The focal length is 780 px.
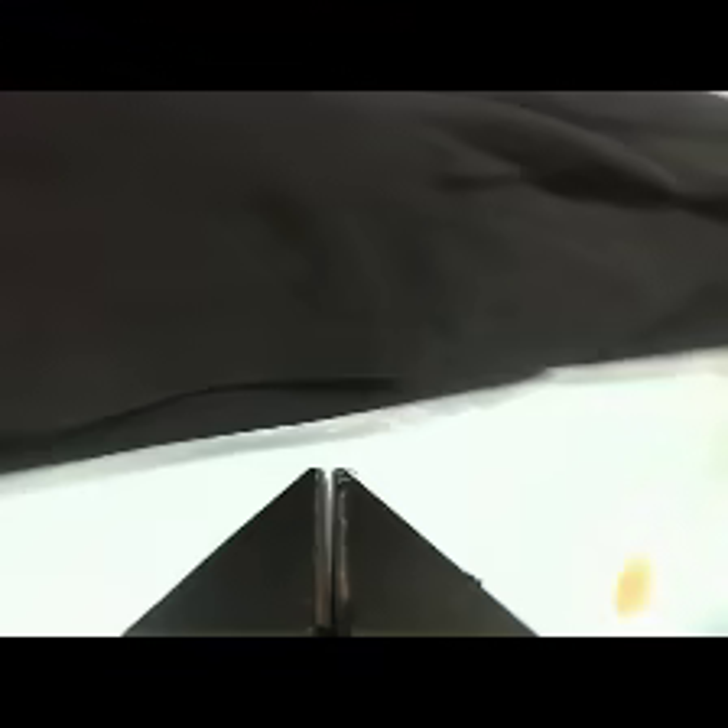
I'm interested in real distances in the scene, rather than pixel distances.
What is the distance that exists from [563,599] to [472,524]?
0.091 meters

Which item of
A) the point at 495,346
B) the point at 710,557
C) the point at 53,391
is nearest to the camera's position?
the point at 53,391

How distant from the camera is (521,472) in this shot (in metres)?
0.403

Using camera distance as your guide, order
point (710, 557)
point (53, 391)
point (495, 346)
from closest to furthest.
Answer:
point (53, 391), point (495, 346), point (710, 557)

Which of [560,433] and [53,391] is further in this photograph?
[560,433]

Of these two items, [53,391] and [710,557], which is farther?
[710,557]

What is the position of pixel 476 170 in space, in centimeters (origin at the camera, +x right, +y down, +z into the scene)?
(6.3, -9.5, 35.8)

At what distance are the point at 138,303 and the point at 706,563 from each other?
1.378 feet

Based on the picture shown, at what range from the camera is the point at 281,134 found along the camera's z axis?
0.302 m

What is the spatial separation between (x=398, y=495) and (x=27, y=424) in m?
0.168

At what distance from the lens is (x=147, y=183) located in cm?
27.5

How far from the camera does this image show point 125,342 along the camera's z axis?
27.6 cm

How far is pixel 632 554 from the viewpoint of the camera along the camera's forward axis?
0.465 metres

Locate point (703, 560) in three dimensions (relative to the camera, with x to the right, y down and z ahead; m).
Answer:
(0.239, 0.121, 0.512)

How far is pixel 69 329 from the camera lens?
0.870ft

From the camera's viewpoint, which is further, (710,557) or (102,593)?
(710,557)

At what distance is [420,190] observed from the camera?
34.2 centimetres

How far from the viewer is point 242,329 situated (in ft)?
0.989

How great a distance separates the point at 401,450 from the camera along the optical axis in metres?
0.356

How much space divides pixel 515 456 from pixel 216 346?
179 mm

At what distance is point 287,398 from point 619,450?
22.5 cm

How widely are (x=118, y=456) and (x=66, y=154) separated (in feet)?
0.349

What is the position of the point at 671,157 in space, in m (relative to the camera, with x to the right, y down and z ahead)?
(0.186, -0.123, 0.438)
